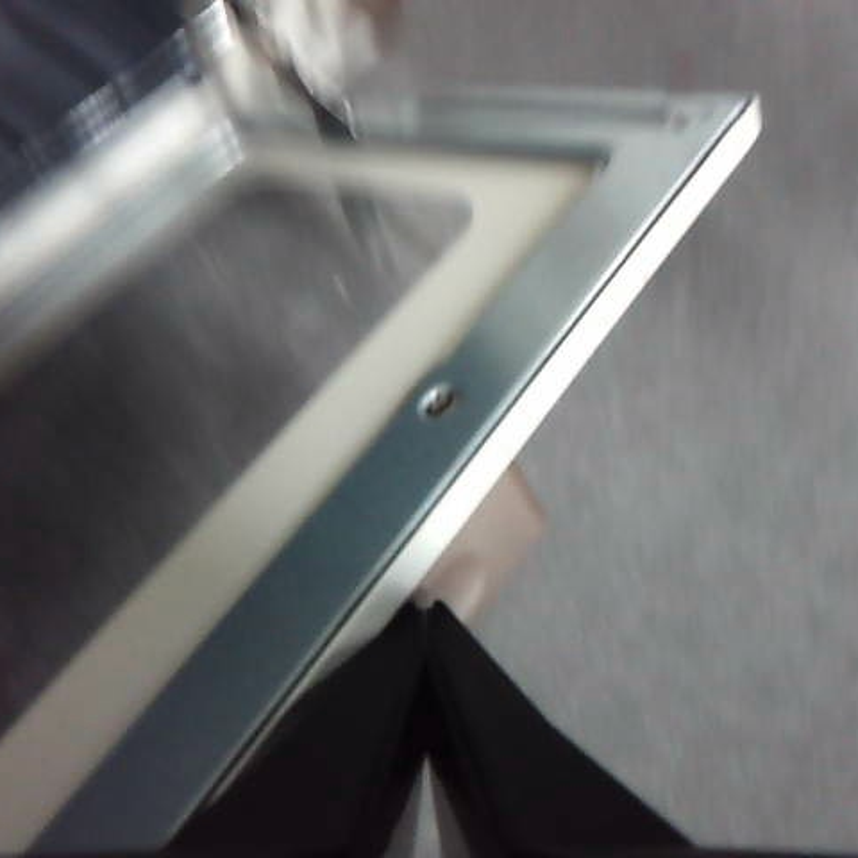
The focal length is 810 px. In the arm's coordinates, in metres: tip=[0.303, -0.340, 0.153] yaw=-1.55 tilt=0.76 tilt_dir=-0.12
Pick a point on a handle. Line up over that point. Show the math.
Handle: pixel (494, 538)
Spot straight below the gripper: (377, 695)
Error right in the image ≈ 0.009 m
Error up in the image ≈ 0.013 m
Image right, in the arm's axes = (cos(yaw), sin(yaw)) = (cos(-1.55), sin(-1.55)) = (0.021, -1.000)
Image up, in the arm's axes = (-sin(yaw), cos(yaw)) = (1.000, 0.021)
Move = error right × image right + error up × image up = 0.009 × (0.021, -1.000) + 0.013 × (1.000, 0.021) = (0.013, -0.009) m
New position = tip + move = (0.303, -0.340) + (0.013, -0.009) = (0.316, -0.349) m
Distance to move = √(0.013² + (-0.009)²) = 0.016 m
Lined up already (within 0.02 m)? 0.016 < 0.02, so yes
